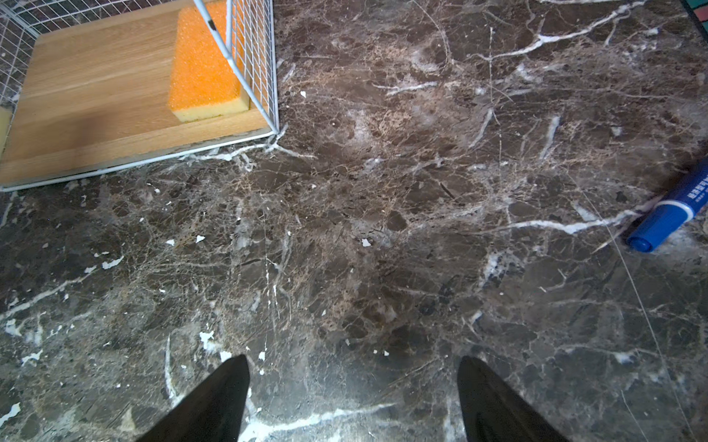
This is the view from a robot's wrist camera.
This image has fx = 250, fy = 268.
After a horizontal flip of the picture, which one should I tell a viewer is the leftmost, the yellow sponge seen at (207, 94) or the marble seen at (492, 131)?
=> the marble
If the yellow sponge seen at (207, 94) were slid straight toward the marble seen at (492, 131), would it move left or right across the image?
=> right
